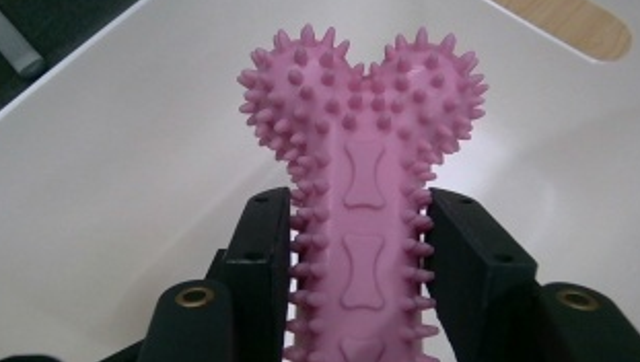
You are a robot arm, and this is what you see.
Say the depth of the pink spiked bone toy at (x=363, y=251).
A: 1.8 cm
B: 7.8 cm
C: 3.8 cm
D: 0.9 cm
B
Along the camera's viewing axis, how much farther is pixel (x=114, y=54) than pixel (x=412, y=295)?
A: 7.7 cm
B: 3.5 cm
A
Depth check: which is nearer the camera, pixel (x=241, y=301) or pixel (x=490, y=83)?
A: pixel (x=241, y=301)
B: pixel (x=490, y=83)
A
